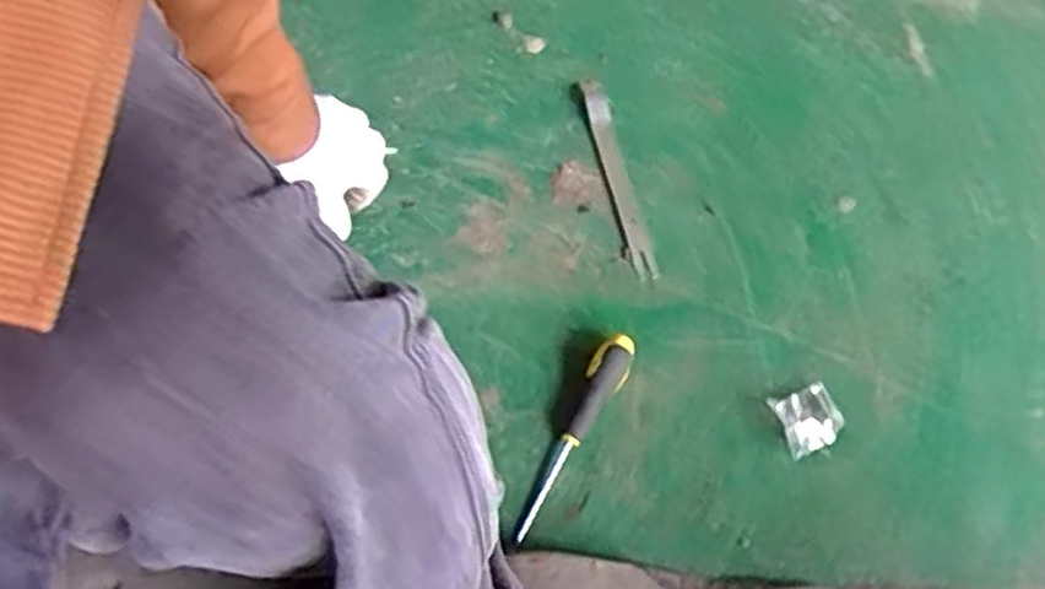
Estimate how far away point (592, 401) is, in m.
0.805
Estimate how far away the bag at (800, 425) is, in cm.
84.6
